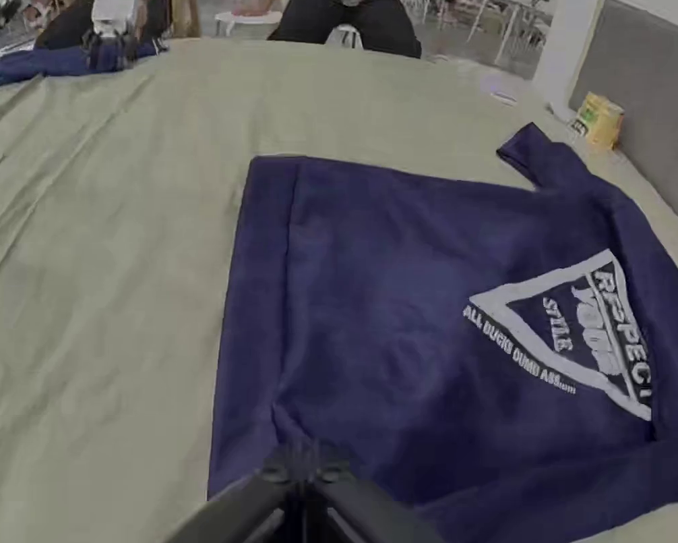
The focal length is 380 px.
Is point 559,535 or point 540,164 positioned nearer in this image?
point 559,535

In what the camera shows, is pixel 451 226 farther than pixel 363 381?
Yes

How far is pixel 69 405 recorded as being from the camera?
0.204m

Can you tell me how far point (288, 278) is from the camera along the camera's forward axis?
11.93 inches

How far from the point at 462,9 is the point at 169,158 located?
675.7 cm

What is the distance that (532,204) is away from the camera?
16.40 inches

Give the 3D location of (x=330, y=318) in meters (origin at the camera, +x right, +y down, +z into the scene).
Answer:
(-0.006, 0.034, 0.280)

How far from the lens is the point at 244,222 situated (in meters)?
0.342

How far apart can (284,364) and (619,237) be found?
0.444 m

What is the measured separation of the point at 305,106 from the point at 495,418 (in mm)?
509

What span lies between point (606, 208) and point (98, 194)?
0.627 metres

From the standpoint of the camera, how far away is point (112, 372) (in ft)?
0.750

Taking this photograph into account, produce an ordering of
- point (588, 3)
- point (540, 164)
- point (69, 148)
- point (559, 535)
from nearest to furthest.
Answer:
1. point (559, 535)
2. point (69, 148)
3. point (540, 164)
4. point (588, 3)

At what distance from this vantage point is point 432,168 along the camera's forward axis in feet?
1.595

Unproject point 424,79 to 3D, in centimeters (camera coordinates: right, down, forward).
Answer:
(20.0, -43.8, 79.9)

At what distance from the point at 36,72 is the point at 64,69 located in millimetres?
86

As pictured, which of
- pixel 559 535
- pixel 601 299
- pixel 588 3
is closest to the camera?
pixel 559 535

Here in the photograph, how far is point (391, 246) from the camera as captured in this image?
0.337 m

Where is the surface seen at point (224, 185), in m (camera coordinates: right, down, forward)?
(-0.120, -0.092, 0.389)

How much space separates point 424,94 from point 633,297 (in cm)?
54.1

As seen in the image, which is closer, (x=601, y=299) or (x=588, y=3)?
(x=601, y=299)

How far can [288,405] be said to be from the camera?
0.754ft

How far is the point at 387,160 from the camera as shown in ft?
1.564
